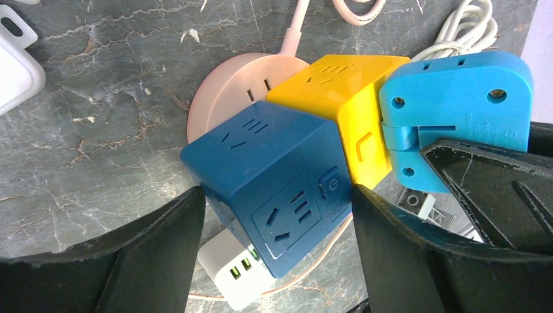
Does the yellow cube socket at (x=332, y=89) lie left or right of the jaws? Reply in plain English.

Easy: right.

I need to know whether the blue cube socket at (x=265, y=163) is less than 0.016m from the hand's fingertips.

no

State whether the plug at (x=233, y=265) appears left or right of the gripper. Reply in plain English.

left

if the hand moves 0.06m straight ahead, does it still fall short of the yellow cube socket at (x=332, y=89)

no

